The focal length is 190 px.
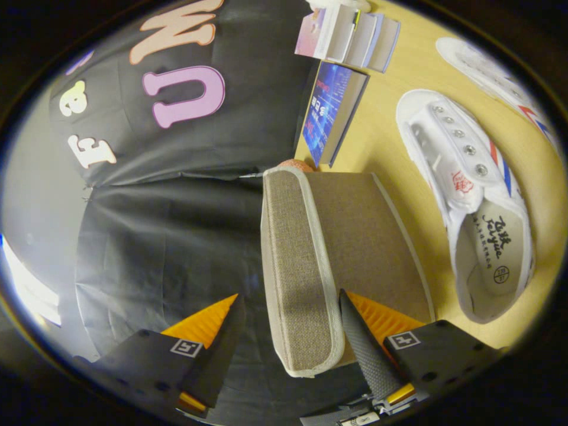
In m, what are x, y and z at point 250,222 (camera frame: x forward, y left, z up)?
(0.851, 0.149, -0.049)

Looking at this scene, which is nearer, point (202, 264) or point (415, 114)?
point (415, 114)

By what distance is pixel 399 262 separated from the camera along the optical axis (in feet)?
0.616

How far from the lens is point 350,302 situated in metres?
0.116

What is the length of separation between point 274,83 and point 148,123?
568 mm

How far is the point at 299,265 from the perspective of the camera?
15.0 centimetres

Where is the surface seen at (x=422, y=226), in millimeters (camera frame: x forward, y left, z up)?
(199, -174, -17)

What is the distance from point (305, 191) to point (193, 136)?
0.791 m

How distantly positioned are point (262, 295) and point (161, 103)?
0.975 metres

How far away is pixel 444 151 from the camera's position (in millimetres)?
105

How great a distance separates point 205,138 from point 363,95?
2.348 ft

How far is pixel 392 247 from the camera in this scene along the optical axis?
0.658ft

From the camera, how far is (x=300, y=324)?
0.120 meters

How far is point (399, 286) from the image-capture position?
0.552 feet

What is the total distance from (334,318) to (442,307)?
16.2cm

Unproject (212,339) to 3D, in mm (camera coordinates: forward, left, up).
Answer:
(74, 38, -74)

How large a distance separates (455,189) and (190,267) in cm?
83.6

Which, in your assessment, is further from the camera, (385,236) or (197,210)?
(197,210)

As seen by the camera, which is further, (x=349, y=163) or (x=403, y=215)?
(x=349, y=163)

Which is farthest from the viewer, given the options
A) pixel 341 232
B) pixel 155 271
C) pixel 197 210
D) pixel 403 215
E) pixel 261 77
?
pixel 197 210

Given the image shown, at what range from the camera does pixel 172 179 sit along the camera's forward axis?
90.0 centimetres

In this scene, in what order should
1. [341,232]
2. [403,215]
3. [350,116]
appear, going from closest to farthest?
[341,232] → [403,215] → [350,116]

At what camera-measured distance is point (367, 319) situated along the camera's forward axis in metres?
0.090
